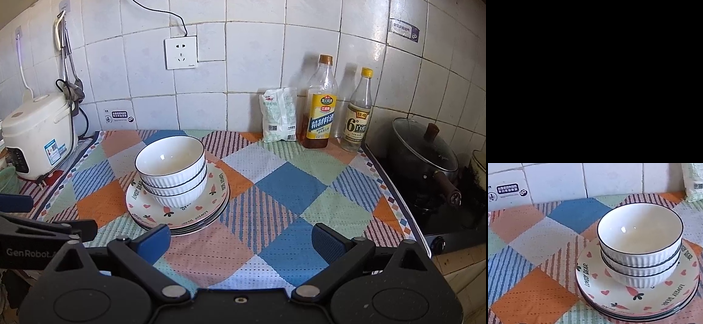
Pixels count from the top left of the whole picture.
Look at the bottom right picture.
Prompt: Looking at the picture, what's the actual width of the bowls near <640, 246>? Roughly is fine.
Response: About 11 centimetres

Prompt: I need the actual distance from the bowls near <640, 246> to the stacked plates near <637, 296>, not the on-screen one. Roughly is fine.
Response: About 8 centimetres

